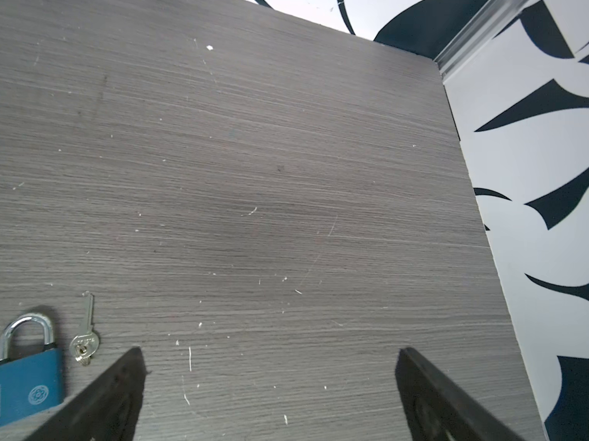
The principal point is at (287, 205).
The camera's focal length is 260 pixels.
**Question:** hey, could you tell me where the blue padlock is compared to the gripper's fingertips? i'd like x, y, z in inches, with the camera's axes being x right, y down, z forward.
**Answer:** (-6.4, 2.4, 3.0)

**Question:** Relative to the gripper's fingertips, what are the x, y and z of the small silver key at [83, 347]? Camera axes x right, y down, z forward; units inches.
**Answer:** (-5.6, 1.8, 4.0)

